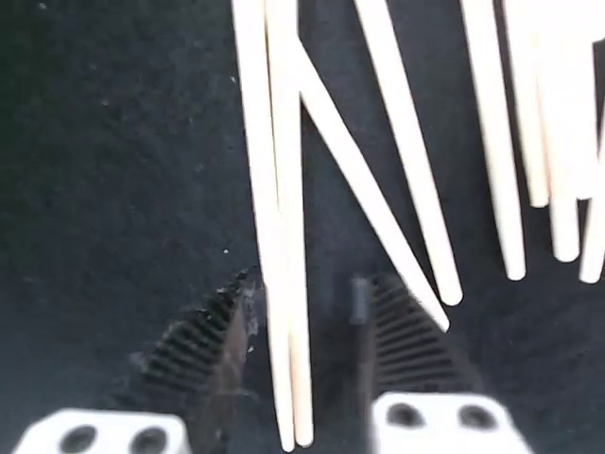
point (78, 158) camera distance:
0.102m.
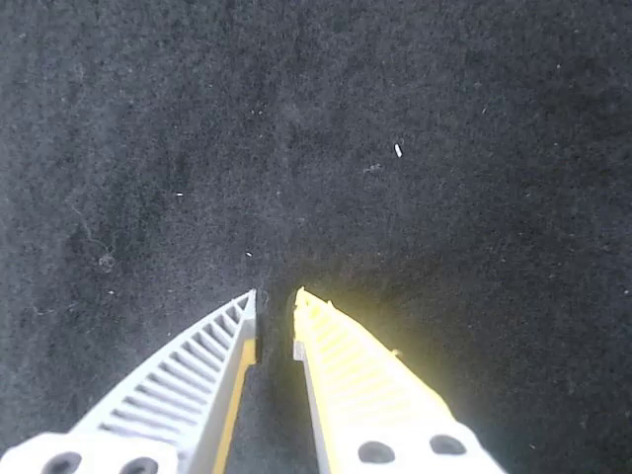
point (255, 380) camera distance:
0.131m.
